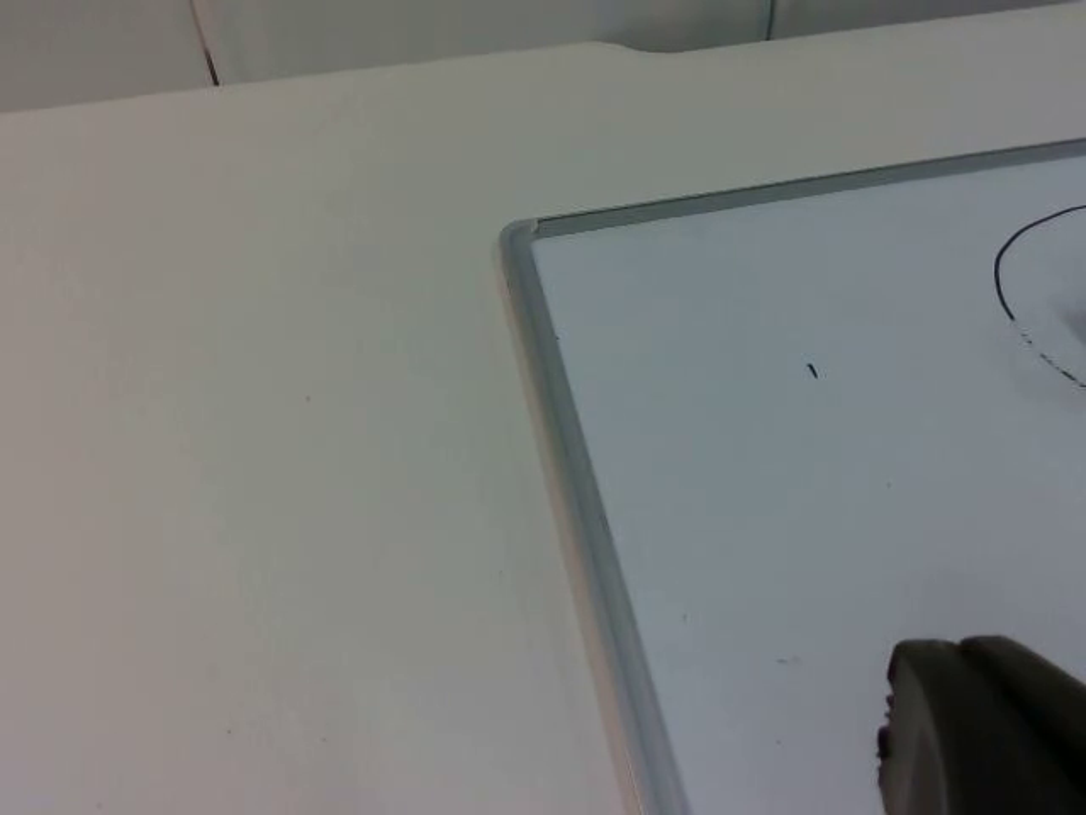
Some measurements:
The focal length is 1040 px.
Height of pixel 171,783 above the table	0 mm
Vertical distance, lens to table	378 mm
